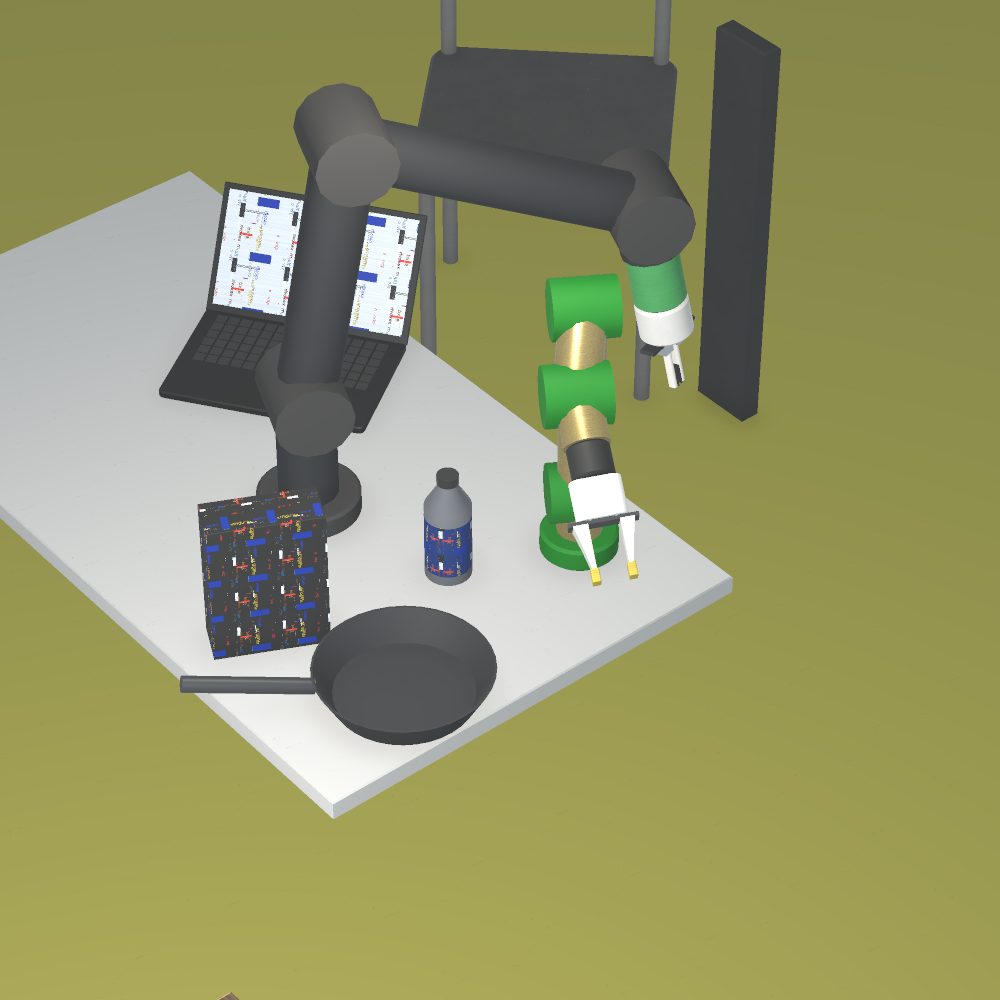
(1) Would you say the pan at (387, 674) lies more than 2 meters from where the camera is?
Solution: Yes
(2) depth of the surface at (423, 270)
Measure in metres. Digits only.
Solution: 5.87
(3) Check which of the surface at (649, 451) and the surface at (270, 615) is farther from the camera.
Solution: surface at (649, 451)
(4) What is the distance between the surface at (423, 270) and the bottle at (448, 531), measured point to point in metres? Digits only.
Solution: 1.48
(5) Is the bottle at (448, 531) in excess of 7 meters from the lens?
Solution: No
(6) Estimate the real-world distance between the box at (265, 572) and the surface at (649, 451). Measure in metres. Digits only.
Solution: 1.67
(7) Depth-wise, which is further back, the surface at (272, 777) or the surface at (570, 256)?
Solution: surface at (570, 256)
